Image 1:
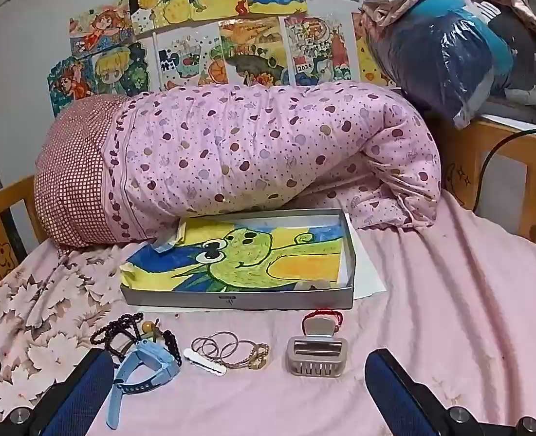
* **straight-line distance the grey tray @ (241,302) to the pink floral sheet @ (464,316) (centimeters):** 29.0
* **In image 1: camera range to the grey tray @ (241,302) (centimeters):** 38.2
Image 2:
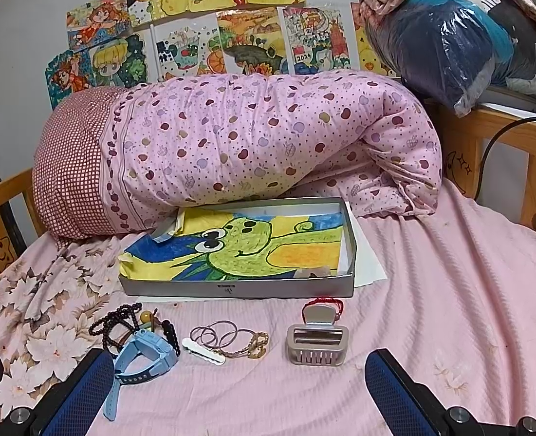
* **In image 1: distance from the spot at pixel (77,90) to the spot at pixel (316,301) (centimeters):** 134.6
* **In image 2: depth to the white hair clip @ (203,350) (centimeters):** 30.3
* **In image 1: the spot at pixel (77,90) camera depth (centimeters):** 106.9
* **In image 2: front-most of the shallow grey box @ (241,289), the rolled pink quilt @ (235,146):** shallow grey box
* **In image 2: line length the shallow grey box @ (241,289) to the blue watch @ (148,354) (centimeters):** 14.5
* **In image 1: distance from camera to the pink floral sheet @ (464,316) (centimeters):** 28.7
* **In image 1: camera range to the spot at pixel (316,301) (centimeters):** 36.4
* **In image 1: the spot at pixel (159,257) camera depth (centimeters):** 53.8
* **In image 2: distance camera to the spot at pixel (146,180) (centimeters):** 54.6
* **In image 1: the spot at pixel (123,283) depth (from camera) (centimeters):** 42.1
